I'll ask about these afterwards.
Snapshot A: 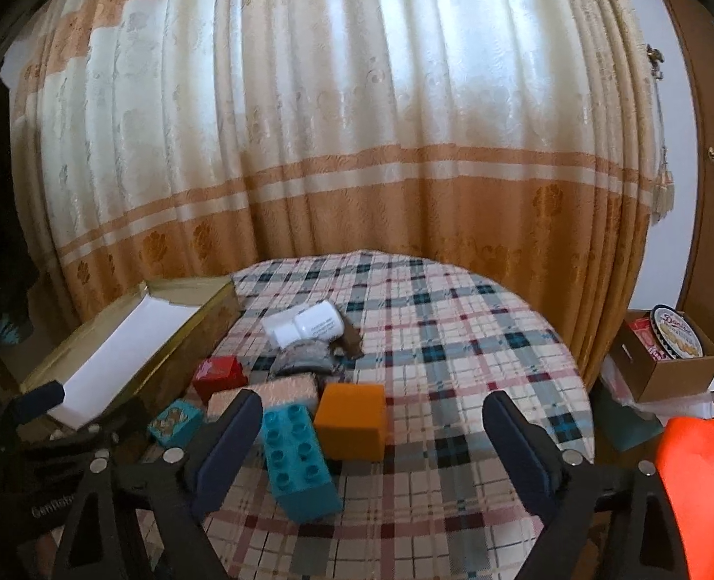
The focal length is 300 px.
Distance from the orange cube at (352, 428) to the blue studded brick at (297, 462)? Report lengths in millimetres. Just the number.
39

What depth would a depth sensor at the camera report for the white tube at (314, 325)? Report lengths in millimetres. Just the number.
250

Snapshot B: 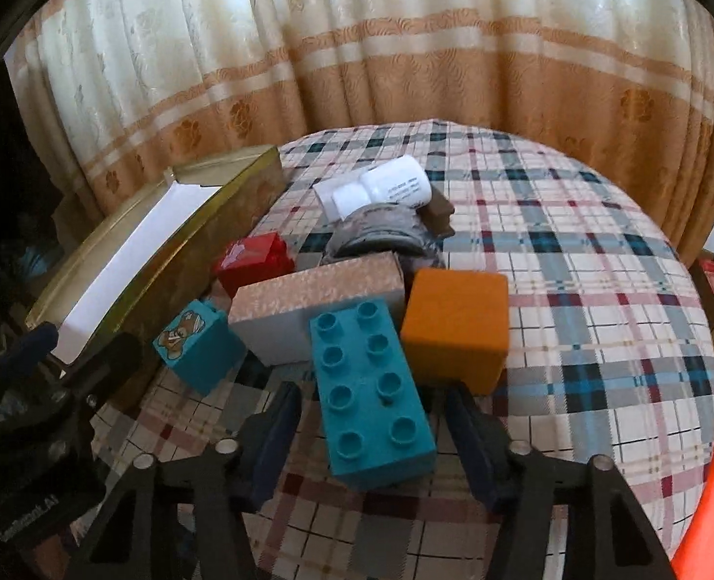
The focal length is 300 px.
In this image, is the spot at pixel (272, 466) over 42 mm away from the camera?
Yes

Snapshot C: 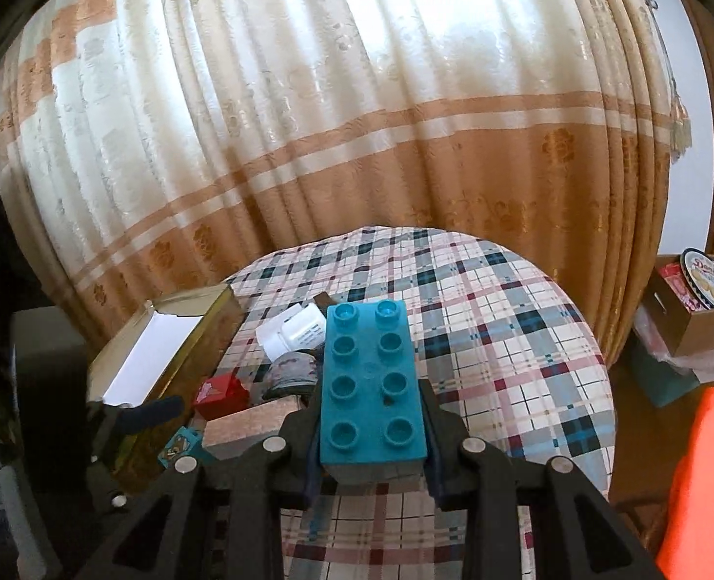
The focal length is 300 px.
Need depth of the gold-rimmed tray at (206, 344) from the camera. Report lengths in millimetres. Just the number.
299

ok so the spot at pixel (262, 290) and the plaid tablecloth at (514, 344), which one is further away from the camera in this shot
spot at pixel (262, 290)

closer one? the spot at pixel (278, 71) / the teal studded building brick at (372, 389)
teal studded building brick at (372, 389)

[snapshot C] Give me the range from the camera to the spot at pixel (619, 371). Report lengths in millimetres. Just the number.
596

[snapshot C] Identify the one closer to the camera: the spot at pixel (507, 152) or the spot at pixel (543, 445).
spot at pixel (543, 445)

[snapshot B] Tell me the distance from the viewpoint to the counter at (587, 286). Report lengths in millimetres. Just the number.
137

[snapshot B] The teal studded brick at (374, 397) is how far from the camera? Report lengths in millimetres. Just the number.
89

